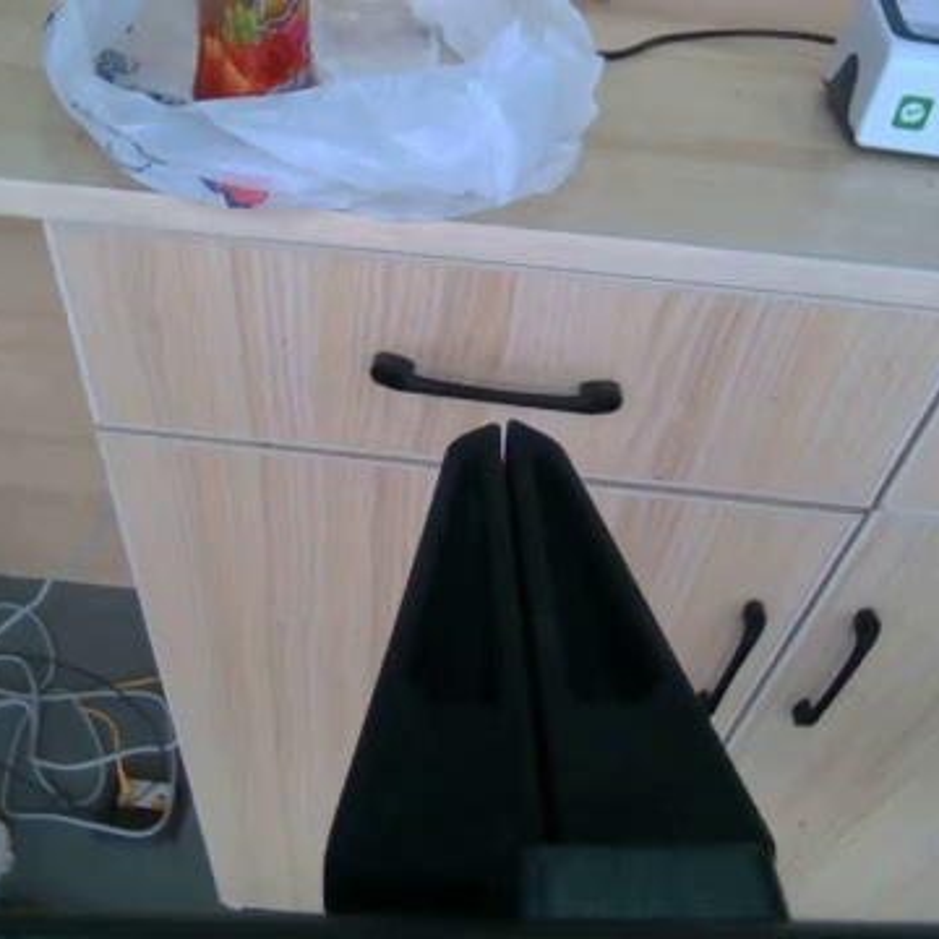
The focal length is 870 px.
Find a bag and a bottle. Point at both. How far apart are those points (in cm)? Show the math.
Bag: pixel (439, 121), depth ≈ 32.1 cm
Bottle: pixel (277, 63), depth ≈ 39.2 cm
Gap across the image ≈ 9.5 cm
Depth gap = 39.2 − 32.1 = 7.1 cm
Distance = √(gap across the image² + depth gap²) = √(9.5² + 7.1²) = 11.9 cm
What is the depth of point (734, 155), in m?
0.472
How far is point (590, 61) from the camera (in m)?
0.387
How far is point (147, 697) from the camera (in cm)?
121.6
